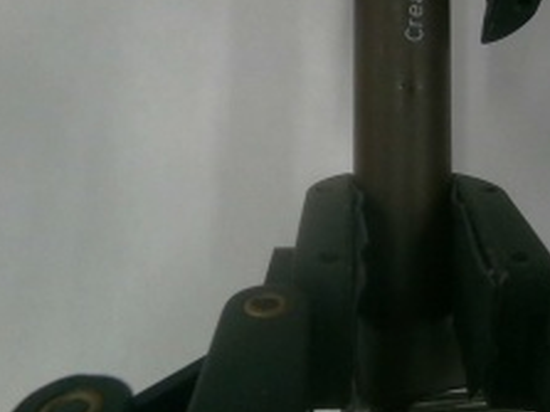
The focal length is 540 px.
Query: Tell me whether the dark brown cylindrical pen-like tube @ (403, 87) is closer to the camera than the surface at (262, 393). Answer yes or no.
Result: No.
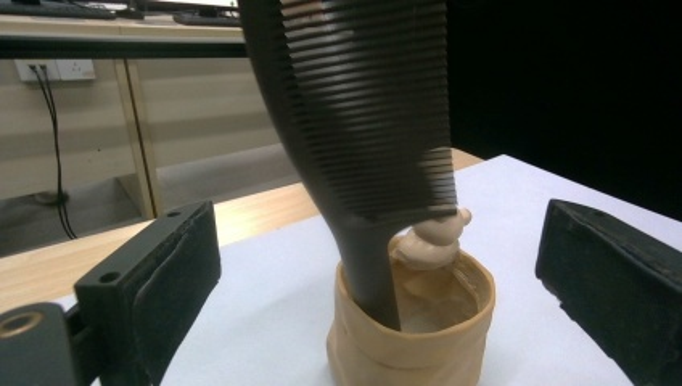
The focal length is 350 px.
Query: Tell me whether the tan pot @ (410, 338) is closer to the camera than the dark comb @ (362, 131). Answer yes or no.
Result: No.
